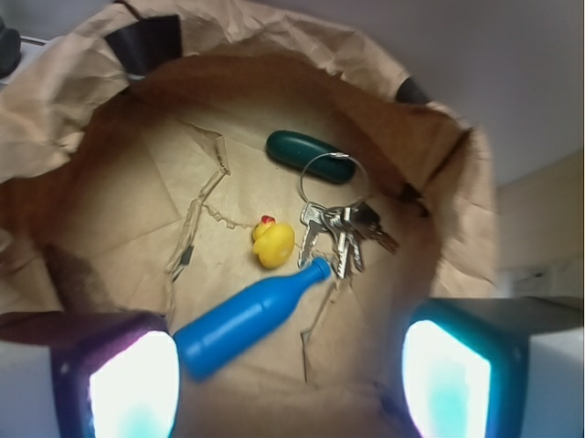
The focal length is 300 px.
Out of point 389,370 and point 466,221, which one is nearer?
point 466,221

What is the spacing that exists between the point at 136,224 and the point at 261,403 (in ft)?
0.475

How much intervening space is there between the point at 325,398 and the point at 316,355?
28mm

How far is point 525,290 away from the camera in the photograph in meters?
0.230

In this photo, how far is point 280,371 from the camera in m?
0.201

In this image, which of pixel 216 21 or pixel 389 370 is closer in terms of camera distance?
pixel 216 21

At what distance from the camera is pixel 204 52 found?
0.522 ft

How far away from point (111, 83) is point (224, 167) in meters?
0.097

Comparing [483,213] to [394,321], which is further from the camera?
[394,321]

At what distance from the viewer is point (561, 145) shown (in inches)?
8.10

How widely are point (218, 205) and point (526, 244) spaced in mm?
245

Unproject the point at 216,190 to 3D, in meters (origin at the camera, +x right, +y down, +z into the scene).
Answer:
(-0.046, -0.025, 0.223)

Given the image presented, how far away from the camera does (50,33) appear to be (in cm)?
24.6

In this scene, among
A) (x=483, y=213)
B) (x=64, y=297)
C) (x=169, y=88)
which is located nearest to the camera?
(x=483, y=213)

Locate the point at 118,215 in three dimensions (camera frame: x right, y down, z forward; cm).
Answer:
(-10.7, -0.5, 20.0)

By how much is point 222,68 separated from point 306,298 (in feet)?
0.560

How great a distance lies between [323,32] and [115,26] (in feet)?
0.353

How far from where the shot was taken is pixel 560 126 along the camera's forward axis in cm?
19.9

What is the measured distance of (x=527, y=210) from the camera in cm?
23.2

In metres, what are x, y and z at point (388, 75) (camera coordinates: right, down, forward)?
(0.060, -0.080, 0.158)

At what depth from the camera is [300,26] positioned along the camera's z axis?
6.39 inches

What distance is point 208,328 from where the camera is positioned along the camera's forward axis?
0.183 meters

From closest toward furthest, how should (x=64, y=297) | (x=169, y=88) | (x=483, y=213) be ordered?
(x=483, y=213) → (x=64, y=297) → (x=169, y=88)
